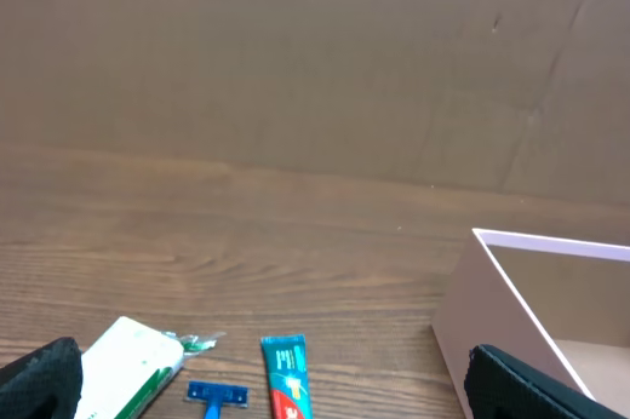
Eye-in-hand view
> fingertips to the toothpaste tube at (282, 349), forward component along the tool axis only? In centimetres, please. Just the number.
15.4
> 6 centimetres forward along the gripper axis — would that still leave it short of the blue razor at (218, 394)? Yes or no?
Yes
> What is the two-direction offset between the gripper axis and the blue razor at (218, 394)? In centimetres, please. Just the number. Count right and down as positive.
(-3.9, 14.7)
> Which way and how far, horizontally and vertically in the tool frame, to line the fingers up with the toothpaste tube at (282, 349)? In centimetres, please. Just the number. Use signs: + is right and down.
(0.4, 14.8)
